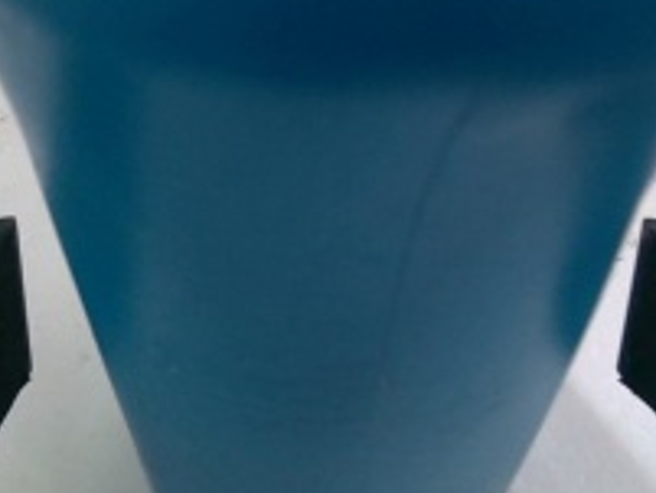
Operator: What is the true 3D distance from the point at column 79, row 354 to the point at column 605, row 484?
A. 137 millimeters
B. 277 millimeters
Robot: A.
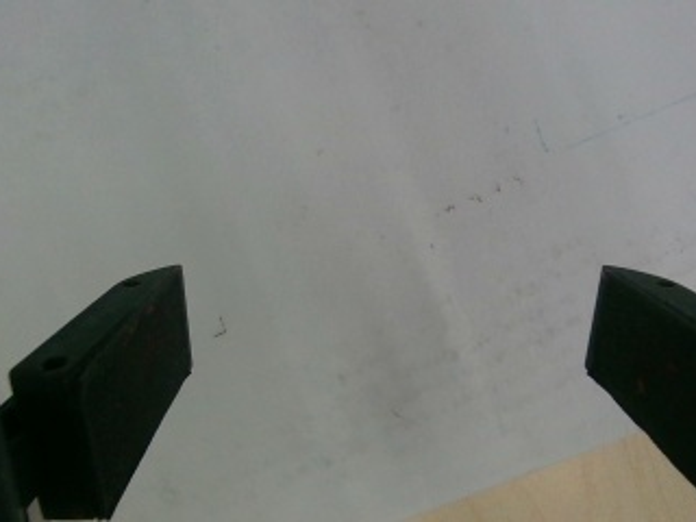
Operator: What is the true 3D distance from the point at column 53, row 155 to the point at column 125, row 64?
A. 21 millimeters
B. 48 millimeters
C. 32 millimeters
D. 14 millimeters
Robot: B.
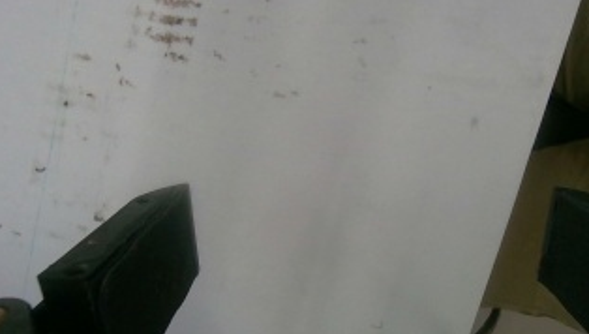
Operator: What is the true 3D distance from the point at column 441, row 256 to the point at column 126, row 254?
A. 420 millimeters
B. 749 millimeters
C. 236 millimeters
Robot: C.
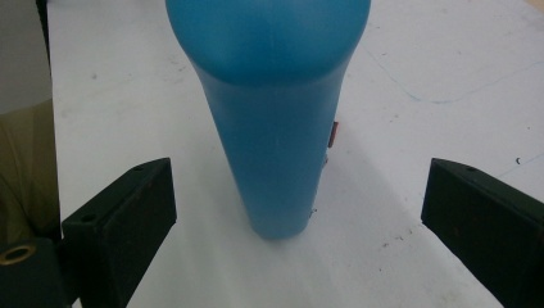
Operator: What is the true 3D distance from the point at column 316, row 31 to the point at column 223, row 80?
A. 23 millimeters
B. 247 millimeters
C. 112 millimeters
D. 51 millimeters
Robot: A.
